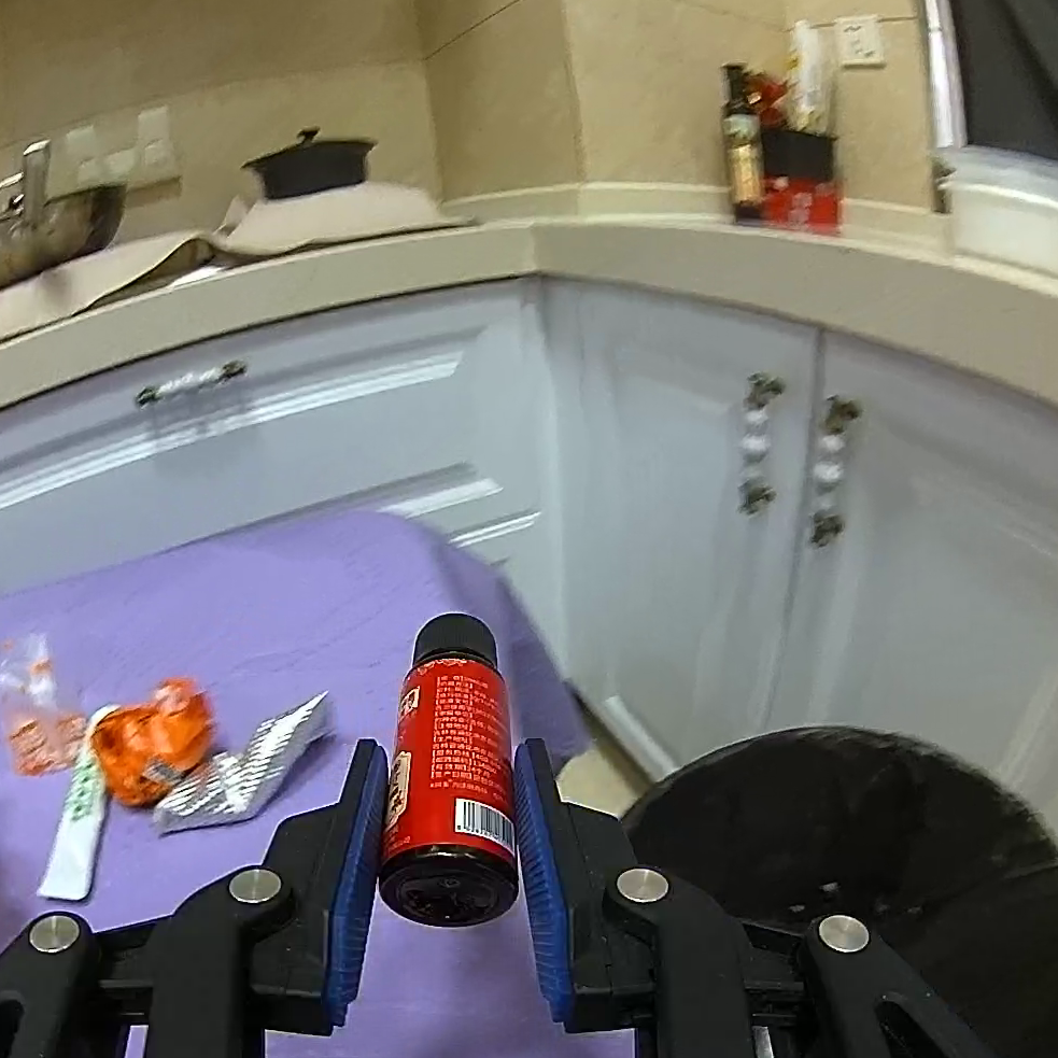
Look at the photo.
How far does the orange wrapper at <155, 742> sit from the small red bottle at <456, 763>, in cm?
16.7 centimeters

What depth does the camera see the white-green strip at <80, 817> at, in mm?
227 millimeters

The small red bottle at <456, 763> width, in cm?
2.2 centimeters

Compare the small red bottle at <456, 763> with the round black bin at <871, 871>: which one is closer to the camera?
the small red bottle

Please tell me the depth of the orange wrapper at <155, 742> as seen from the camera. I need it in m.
0.231 meters

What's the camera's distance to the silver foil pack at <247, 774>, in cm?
23.6 centimeters

